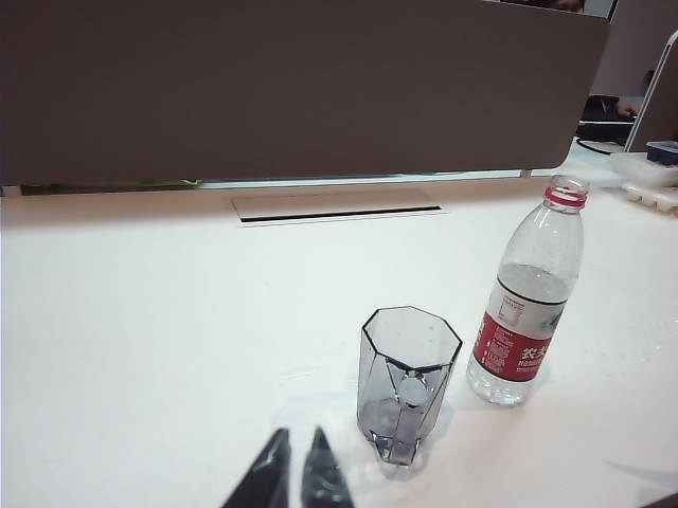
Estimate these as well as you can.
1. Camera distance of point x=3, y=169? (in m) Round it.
0.71 m
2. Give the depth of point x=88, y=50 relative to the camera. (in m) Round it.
0.66 m
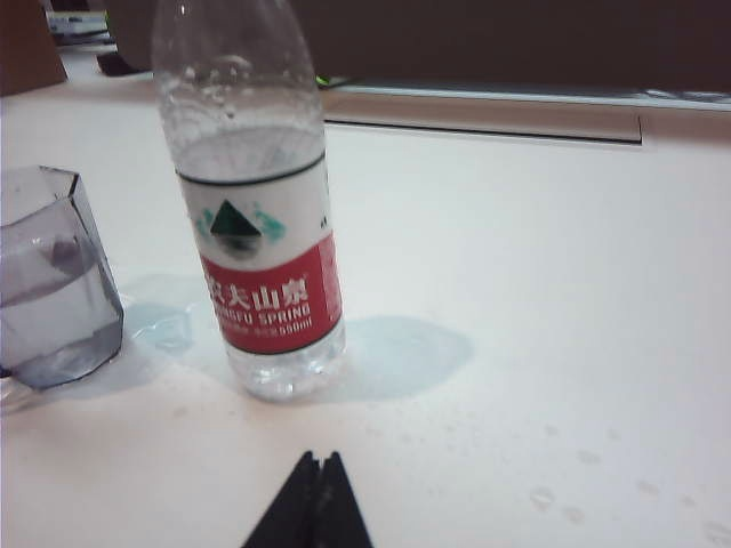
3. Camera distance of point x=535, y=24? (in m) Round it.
0.61 m
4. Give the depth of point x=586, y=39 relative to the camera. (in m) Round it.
0.59 m
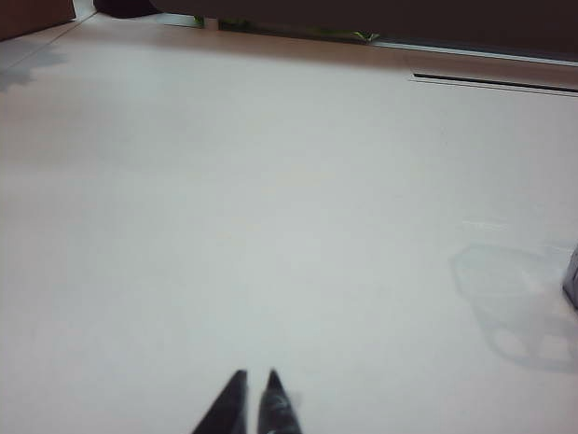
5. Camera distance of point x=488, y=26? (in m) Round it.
0.69 m
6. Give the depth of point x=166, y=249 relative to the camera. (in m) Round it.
0.30 m
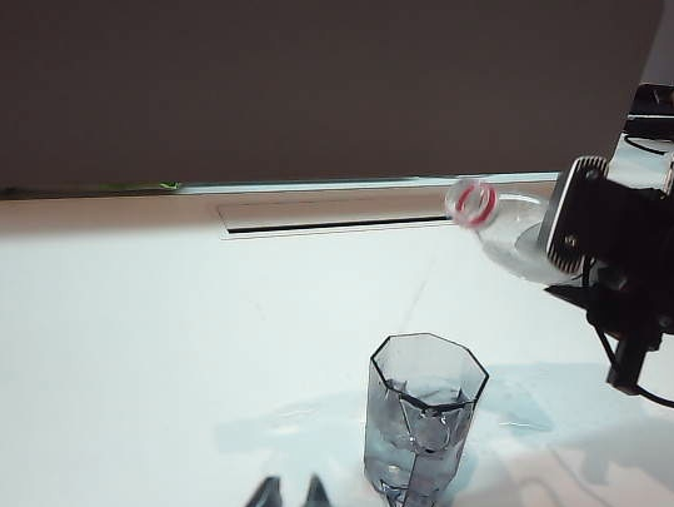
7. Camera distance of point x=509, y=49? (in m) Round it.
0.89 m
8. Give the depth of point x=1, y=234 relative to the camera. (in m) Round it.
0.70 m
